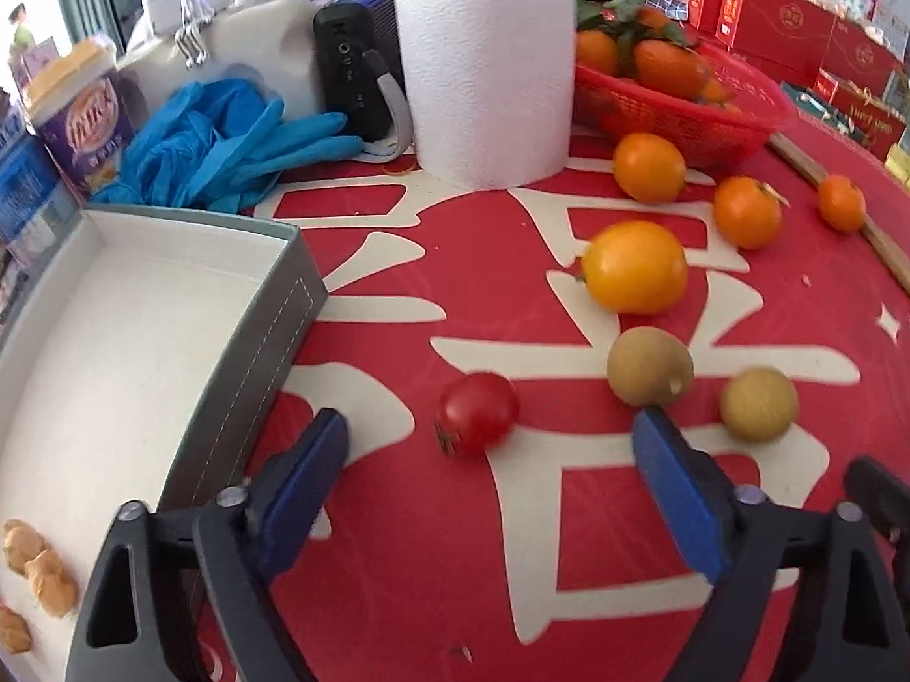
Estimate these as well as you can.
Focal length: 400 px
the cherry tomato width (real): 2.3 cm
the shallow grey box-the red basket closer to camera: the shallow grey box
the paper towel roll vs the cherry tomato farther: the paper towel roll
